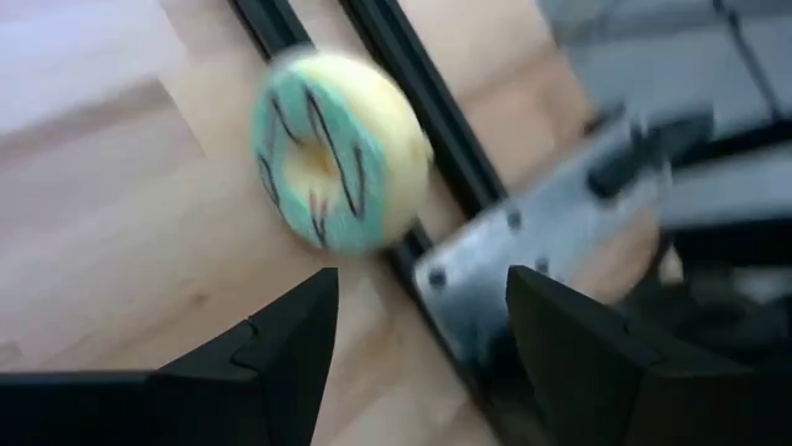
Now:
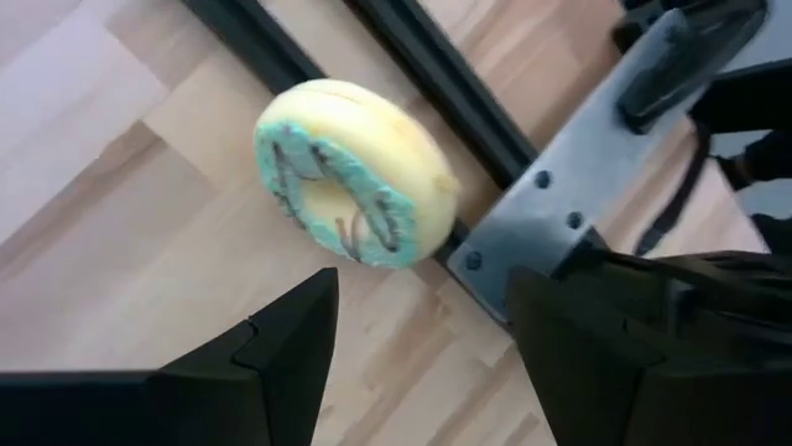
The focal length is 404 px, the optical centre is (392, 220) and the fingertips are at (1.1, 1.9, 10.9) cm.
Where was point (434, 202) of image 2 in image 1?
[407, 164]
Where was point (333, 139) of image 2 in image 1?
[327, 82]
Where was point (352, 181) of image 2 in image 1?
[335, 126]
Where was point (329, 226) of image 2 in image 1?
[302, 199]
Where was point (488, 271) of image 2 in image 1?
[450, 296]
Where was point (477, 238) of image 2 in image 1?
[442, 257]
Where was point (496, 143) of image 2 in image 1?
[474, 176]
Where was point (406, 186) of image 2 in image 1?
[383, 136]
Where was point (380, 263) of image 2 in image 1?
[343, 241]
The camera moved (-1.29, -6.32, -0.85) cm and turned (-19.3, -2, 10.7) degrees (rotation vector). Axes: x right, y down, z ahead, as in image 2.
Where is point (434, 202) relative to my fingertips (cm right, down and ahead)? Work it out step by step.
Same point in image 1: (407, 164)
Lens distortion: small
Without the rotation = (407, 164) rotated by (19.3, 2, -10.7) degrees = (398, 10)
Shift in y = 10 - 202 = -192 px
Pixels from centre = 10 - 220 = -210 px
Depth = (focal length · move down - pixels from centre · move ahead) / shift = (404 · (-6.32) - (-210) · (-0.85)) / (-192) = (-2553.28 - 178.5) / (-192) = -2731.78 / (-192) = 14.2 cm
Right of the camera = (x - centre x) · depth / focal length = (434 - 392) · 14.2 / 404 = 1.5 cm
Down from the camera = (y - centre y) · depth / focal length = (202 - 220) · 14.2 / 404 = -0.6 cm
From the fingertips = (right, down, depth) - fingertips = (1.5, -0.6, 14.2) - (1.1, 1.9, 10.9) = (0.4, -2.5, 3.3) cm
Is that point where the fingertips would close? no
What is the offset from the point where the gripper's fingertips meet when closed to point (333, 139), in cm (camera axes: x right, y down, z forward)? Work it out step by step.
Same point in image 1: (327, 82)
Lens distortion: small
Without the rotation = (327, 82) rotated by (19.3, 2, -10.7) degrees = (287, -77)
Shift in y = -77 - 139 = -216 px
Pixels from centre = -77 - 220 = -297 px
Depth = (focal length · move down - pixels from centre · move ahead) / shift = (404 · (-6.32) - (-297) · (-0.85)) / (-216) = (-2553.28 - 252.45) / (-216) = -2805.73 / (-216) = 13.0 cm
Right of the camera = (x - centre x) · depth / focal length = (333 - 392) · 13.0 / 404 = -1.9 cm
Down from the camera = (y - centre y) · depth / focal length = (139 - 220) · 13.0 / 404 = -2.6 cm
From the fingertips = (right, down, depth) - fingertips = (-1.9, -2.6, 13.0) - (1.1, 1.9, 10.9) = (-3.0, -4.5, 2.1) cm
Is that point where the fingertips would close? no
